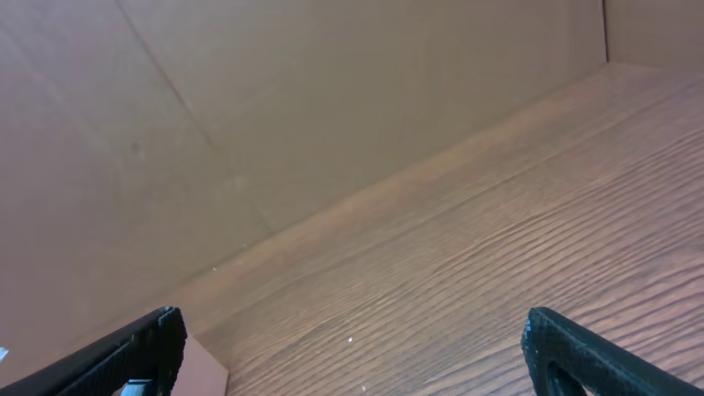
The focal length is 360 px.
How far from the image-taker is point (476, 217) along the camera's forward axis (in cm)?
44.8

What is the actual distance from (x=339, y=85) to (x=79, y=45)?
34.6cm

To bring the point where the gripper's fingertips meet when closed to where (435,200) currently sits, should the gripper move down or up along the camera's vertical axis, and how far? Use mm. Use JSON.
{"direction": "up", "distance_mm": 29}

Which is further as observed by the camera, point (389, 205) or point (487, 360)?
point (389, 205)

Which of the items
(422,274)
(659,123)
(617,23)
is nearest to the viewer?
(422,274)

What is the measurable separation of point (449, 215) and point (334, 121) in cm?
23.1

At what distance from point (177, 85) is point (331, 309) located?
0.374 meters

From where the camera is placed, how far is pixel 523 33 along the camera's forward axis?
1.847 feet

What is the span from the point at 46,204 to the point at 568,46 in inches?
34.02

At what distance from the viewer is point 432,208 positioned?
19.79 inches

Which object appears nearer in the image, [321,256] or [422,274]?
[422,274]

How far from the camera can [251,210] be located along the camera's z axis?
1.998ft

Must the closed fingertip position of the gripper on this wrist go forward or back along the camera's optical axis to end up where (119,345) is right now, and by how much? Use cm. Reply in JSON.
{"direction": "back", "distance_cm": 2.4}

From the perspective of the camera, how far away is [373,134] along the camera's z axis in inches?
23.23

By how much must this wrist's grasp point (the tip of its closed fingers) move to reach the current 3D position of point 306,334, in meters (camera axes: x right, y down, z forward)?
(-0.049, 0.126, 0.319)

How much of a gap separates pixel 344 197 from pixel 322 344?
0.951ft

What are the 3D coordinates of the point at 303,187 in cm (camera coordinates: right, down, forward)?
(-7.8, -1.5, 60.9)

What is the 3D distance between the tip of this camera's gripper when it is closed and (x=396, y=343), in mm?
284

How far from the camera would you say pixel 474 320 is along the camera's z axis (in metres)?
0.336

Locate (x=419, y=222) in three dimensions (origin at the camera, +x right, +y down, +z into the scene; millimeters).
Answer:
(97, 36, 490)

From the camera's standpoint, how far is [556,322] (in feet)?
0.267

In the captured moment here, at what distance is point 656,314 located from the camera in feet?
0.898

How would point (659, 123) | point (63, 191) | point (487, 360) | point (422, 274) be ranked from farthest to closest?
point (63, 191), point (659, 123), point (422, 274), point (487, 360)

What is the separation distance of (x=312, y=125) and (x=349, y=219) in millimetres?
159

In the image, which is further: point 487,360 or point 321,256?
point 321,256

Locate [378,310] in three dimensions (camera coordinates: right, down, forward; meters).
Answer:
(0.033, 0.127, 0.396)

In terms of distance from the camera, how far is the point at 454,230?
0.448 meters
